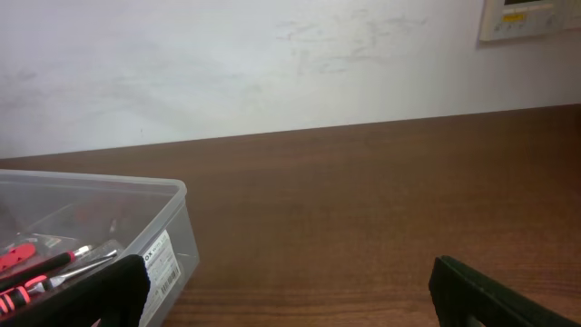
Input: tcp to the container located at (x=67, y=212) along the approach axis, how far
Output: About 22.7 centimeters
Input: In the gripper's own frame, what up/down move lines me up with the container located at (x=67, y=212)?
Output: 13.3 centimeters down
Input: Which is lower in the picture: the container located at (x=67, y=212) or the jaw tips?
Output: The jaw tips
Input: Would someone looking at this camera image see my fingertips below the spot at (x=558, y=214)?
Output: Yes
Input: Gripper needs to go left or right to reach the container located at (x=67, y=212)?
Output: Left
